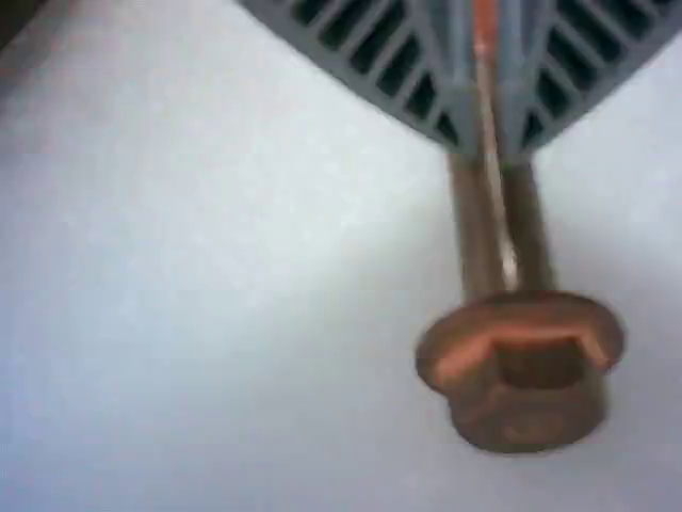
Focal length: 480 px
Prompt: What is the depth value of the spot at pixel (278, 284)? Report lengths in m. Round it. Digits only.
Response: 0.13

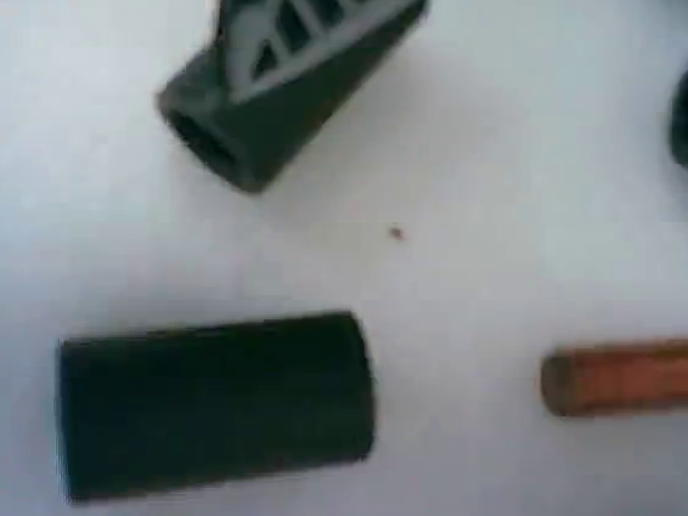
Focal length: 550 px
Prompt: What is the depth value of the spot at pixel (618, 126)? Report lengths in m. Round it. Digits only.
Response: 0.16

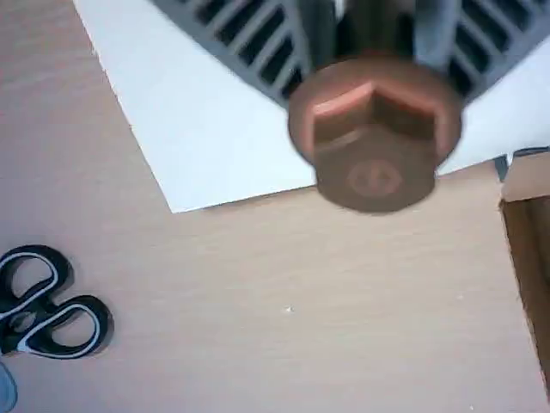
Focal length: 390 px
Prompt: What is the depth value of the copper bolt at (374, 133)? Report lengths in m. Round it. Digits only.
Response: 0.06

